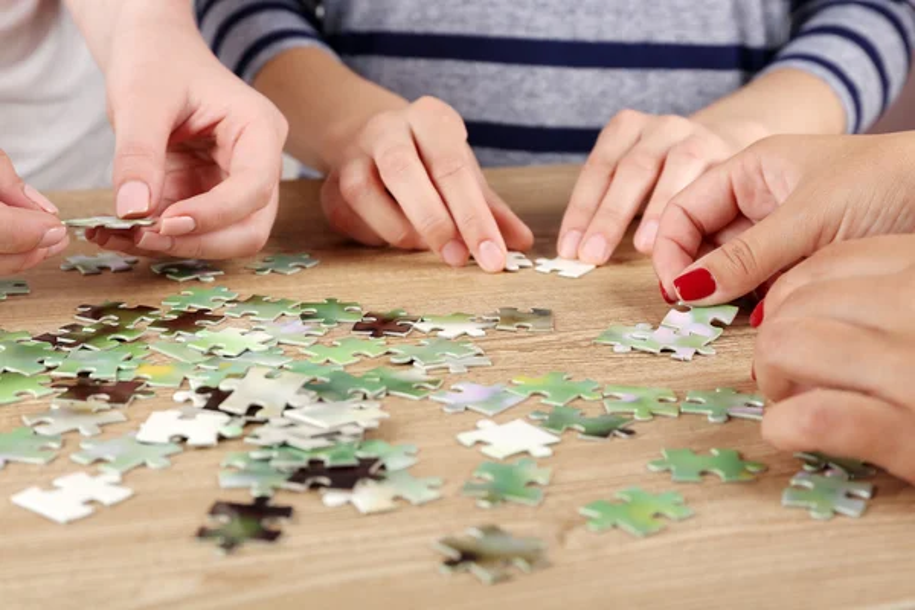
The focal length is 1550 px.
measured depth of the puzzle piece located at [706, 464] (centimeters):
36.7
